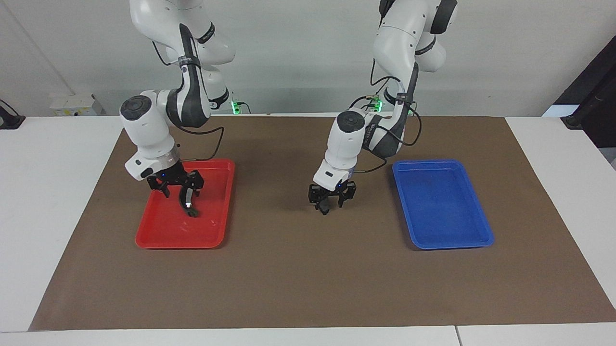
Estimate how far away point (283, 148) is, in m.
1.139
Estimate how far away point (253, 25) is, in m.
1.556
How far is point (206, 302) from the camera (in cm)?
81.4
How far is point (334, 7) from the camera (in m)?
1.498
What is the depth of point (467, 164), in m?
1.108
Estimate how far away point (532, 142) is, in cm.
119.3
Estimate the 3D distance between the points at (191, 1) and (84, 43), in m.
1.080
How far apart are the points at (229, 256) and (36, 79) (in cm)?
179.3
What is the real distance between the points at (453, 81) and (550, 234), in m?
1.249
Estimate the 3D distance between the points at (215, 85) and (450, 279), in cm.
110.4
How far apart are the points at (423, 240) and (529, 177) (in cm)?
52.0
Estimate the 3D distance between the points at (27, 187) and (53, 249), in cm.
29.9
